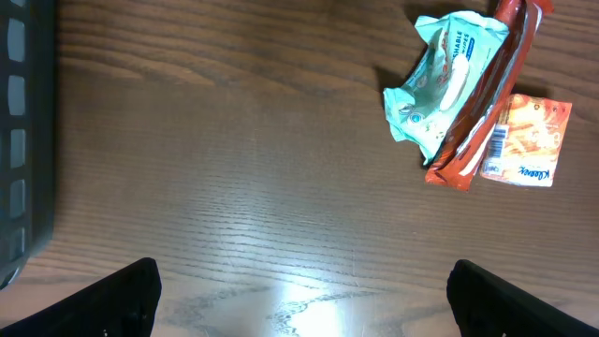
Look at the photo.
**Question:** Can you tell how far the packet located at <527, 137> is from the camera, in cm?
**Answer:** Looks like 25.0 cm.

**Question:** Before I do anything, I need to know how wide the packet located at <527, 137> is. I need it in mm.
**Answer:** Something like 55 mm.

